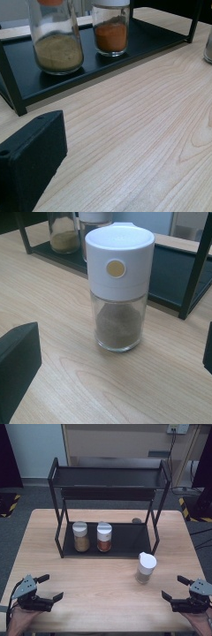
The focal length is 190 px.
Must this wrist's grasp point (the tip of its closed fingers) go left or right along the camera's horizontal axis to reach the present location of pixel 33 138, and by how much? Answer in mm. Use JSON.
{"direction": "left", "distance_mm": 51}

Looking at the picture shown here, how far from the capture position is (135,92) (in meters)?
0.28

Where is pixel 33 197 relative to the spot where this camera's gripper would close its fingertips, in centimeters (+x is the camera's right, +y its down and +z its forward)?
(-5.1, 2.4, -3.9)

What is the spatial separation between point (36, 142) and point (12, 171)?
0.044ft

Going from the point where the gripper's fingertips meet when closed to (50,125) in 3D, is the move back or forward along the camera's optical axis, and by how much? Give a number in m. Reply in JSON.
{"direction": "back", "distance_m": 0.028}

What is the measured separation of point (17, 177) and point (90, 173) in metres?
0.12

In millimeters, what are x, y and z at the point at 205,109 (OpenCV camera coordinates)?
(133, 5, 242)

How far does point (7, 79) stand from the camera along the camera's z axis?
0.21 m

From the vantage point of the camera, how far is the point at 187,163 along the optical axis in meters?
0.18

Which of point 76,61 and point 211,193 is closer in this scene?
point 211,193

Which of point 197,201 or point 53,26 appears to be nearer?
point 197,201

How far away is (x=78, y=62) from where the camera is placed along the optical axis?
287 mm

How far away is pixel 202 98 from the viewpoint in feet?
0.86

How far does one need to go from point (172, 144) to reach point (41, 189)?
155 mm

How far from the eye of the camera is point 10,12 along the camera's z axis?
1.48 m

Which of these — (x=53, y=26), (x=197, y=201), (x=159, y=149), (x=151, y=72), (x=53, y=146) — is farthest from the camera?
(x=151, y=72)

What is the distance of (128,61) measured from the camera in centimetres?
32.6

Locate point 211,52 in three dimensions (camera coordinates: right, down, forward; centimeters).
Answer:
(19.5, -9.9, 33.1)

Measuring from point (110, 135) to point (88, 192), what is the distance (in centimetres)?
6.6

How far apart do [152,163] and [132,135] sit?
0.132ft

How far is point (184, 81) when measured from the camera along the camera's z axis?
0.975 feet

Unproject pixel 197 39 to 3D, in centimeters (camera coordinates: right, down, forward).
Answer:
(22.8, -16.7, 45.2)

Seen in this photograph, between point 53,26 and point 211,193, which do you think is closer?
point 211,193

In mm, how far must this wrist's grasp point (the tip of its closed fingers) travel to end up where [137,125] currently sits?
113

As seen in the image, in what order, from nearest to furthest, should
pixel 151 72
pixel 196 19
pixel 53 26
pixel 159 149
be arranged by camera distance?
pixel 159 149
pixel 53 26
pixel 151 72
pixel 196 19

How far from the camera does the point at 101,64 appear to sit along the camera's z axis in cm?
31.7

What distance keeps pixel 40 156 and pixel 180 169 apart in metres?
0.14
